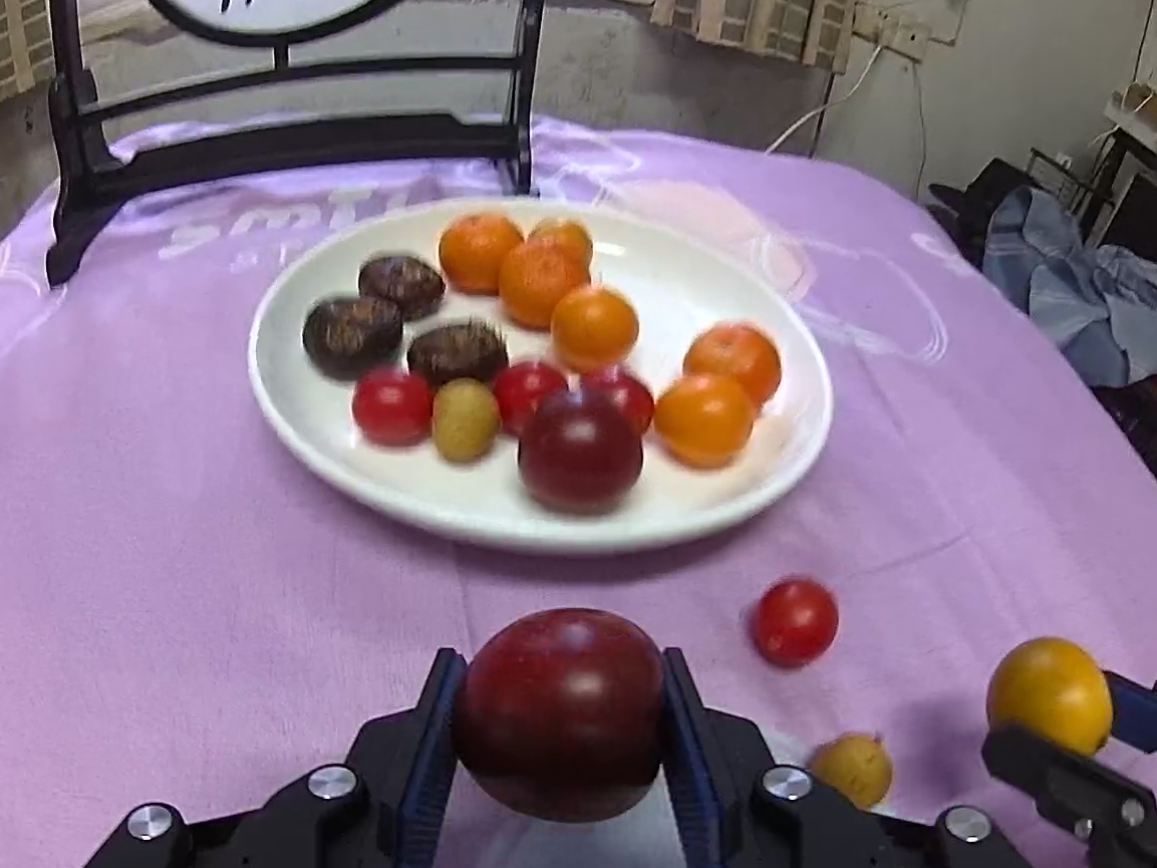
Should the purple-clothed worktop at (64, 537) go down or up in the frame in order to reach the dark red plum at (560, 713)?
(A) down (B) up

A

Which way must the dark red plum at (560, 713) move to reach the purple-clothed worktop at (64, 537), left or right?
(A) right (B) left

B

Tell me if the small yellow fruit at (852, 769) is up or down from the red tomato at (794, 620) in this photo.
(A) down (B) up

A

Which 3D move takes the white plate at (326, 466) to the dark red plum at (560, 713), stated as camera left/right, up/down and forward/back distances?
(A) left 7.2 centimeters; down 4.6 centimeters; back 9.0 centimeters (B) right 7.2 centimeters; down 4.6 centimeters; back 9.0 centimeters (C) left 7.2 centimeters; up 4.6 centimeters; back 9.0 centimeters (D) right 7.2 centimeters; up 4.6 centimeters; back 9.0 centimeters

B

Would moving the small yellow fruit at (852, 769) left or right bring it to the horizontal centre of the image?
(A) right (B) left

B

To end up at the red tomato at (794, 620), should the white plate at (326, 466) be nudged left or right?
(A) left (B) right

B

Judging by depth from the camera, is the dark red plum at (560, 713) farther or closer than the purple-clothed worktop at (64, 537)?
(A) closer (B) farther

A

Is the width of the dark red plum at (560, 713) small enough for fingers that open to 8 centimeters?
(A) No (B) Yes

B

